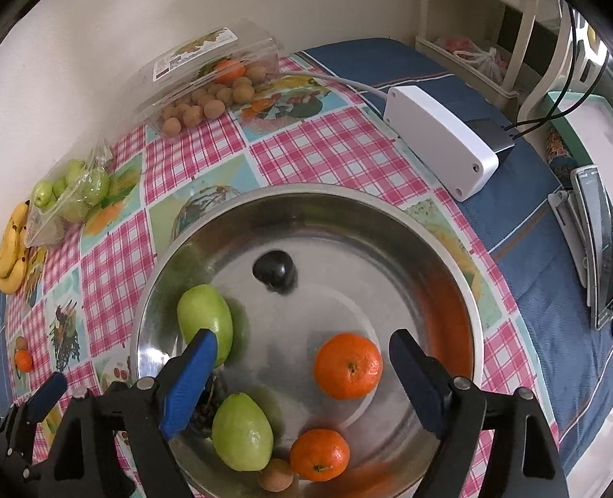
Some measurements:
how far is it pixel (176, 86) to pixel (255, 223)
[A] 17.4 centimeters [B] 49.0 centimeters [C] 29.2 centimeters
[A]

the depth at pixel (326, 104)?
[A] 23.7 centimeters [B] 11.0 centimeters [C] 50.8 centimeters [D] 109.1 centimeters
[A]

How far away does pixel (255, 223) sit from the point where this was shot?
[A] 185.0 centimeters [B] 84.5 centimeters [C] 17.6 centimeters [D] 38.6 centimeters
[C]

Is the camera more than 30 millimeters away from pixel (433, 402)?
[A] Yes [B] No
[A]

